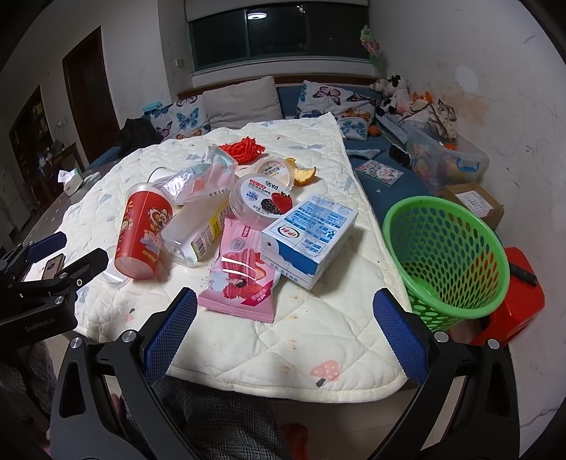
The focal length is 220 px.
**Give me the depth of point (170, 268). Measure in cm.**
25.1

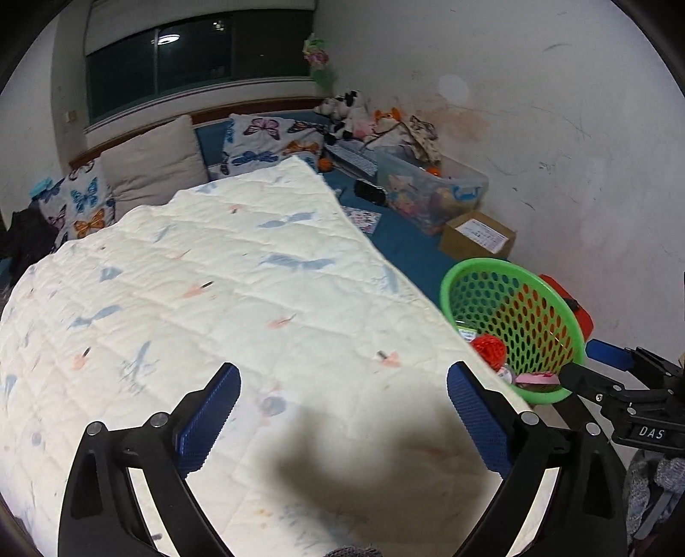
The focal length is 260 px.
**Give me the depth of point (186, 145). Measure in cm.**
108.6

